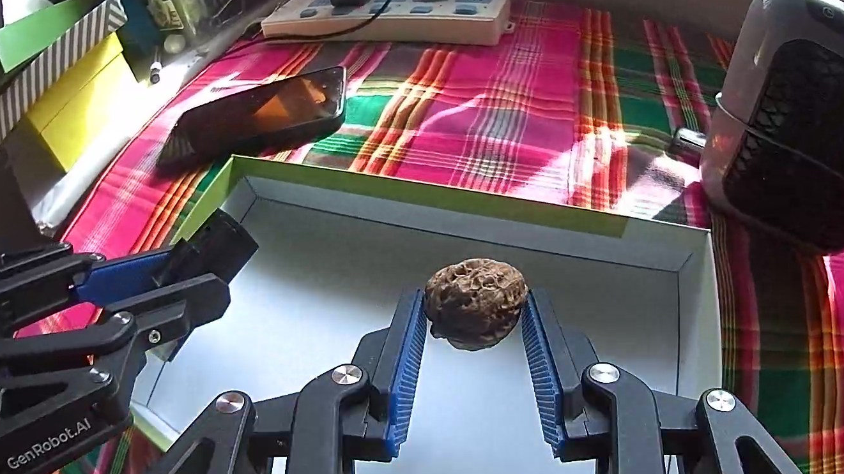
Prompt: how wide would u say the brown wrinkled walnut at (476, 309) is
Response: 0.030 m.

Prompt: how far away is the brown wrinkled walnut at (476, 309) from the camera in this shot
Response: 0.102 m.

